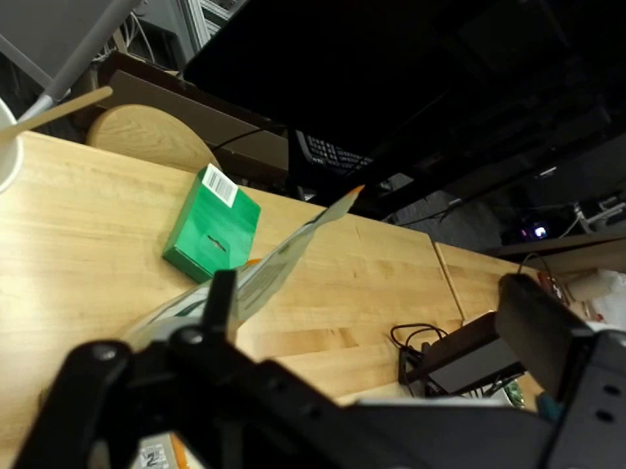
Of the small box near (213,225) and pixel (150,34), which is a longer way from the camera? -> pixel (150,34)
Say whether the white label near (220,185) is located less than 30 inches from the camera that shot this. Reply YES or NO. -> YES
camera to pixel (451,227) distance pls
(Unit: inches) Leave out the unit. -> 154.3
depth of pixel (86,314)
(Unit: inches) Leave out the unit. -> 14.0
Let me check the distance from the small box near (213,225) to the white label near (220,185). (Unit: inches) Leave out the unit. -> 2.2
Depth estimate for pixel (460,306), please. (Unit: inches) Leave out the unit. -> 37.5
